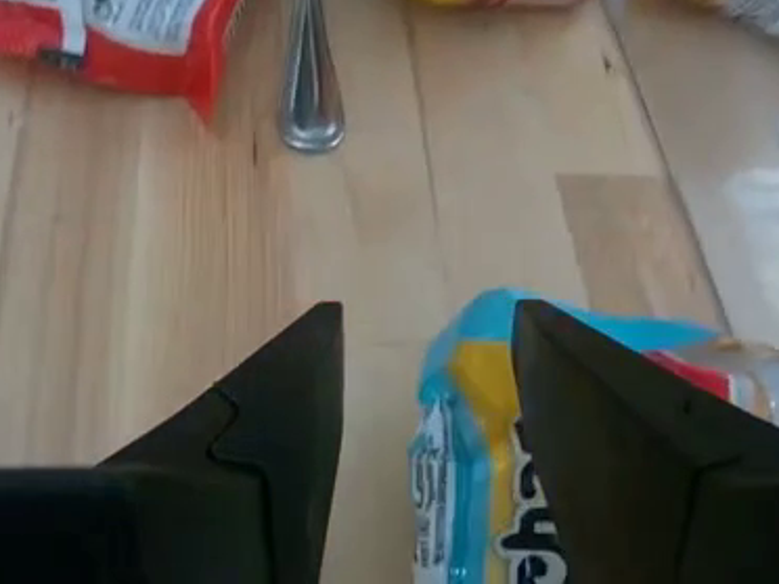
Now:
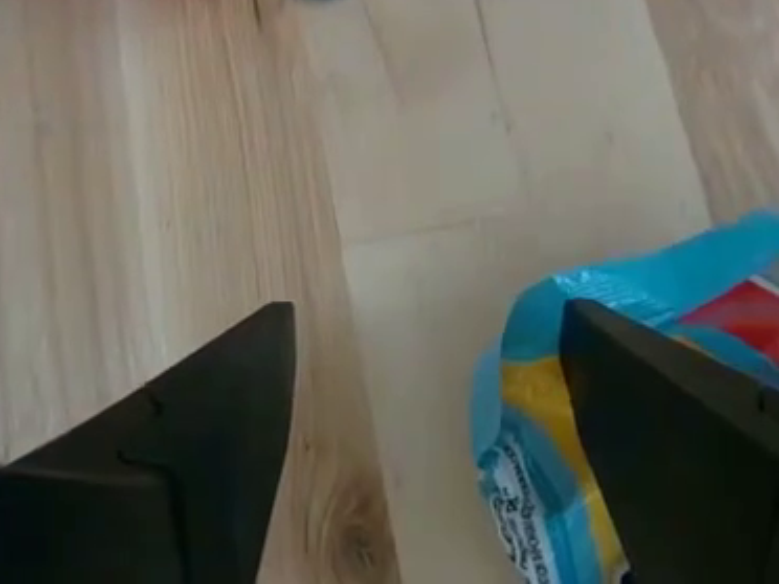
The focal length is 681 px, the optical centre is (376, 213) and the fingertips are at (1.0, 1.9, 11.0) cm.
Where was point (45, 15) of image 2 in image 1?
[81, 131]
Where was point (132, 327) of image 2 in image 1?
[106, 391]
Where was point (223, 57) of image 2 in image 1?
[222, 185]
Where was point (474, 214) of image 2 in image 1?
[409, 339]
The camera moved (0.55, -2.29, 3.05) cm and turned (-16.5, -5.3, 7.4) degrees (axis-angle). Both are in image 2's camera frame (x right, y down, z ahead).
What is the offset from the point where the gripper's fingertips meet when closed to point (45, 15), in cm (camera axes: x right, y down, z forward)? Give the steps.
In image 1: (81, 131)
Lens distortion: small
With the camera's turn undone = (81, 131) rotated by (16.5, 5.3, -7.4) degrees = (114, -36)
Parallax in x = 114 − 45 = 69 px
Pixels from centre = 114 − 376 = -262 px
Depth = (focal length × move right − pixels from centre × move ahead) ÷ parallax = (681 × 0.55 − (-262) × 3.05) ÷ 69 = (374.55 − (-799.1)) ÷ 69 = 1173.65 ÷ 69 = 17.0 cm
Right of the camera = (x − centre x) × depth ÷ focal length = (45 − 376) × 17.0 ÷ 681 = -8.3 cm
Down from the camera = (y − centre y) × depth ÷ focal length = (15 − 213) × 17.0 ÷ 681 = -4.9 cm
From the fingertips = (right, down, depth) − fingertips = (-8.3, -4.9, 17.0) − (1.0, 1.9, 11.0) = (-9.3, -6.8, 6.0) cm
Between the fingers? no
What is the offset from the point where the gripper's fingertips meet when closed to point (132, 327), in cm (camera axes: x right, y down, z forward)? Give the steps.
In image 1: (106, 391)
Lens distortion: small
With the camera's turn undone = (106, 391) rotated by (16.5, 5.3, -7.4) degrees = (196, 216)
Parallax in y = 216 − 327 = -111 px
Pixels from centre = 216 − 213 = 3 px
Depth = (focal length × move down − pixels from centre × move ahead) ÷ parallax = (681 × (-2.29) − 3 × 3.05) ÷ (-111) = (-1559.49 − 9.15) ÷ (-111) = -1568.64 ÷ (-111) = 14.1 cm
Right of the camera = (x − centre x) × depth ÷ focal length = (132 − 376) × 14.1 ÷ 681 = -5.1 cm
Down from the camera = (y − centre y) × depth ÷ focal length = (327 − 213) × 14.1 ÷ 681 = 2.4 cm
From the fingertips = (right, down, depth) − fingertips = (-5.1, 2.4, 14.1) − (1.0, 1.9, 11.0) = (-6.1, 0.5, 3.1) cm
Between the fingers? no
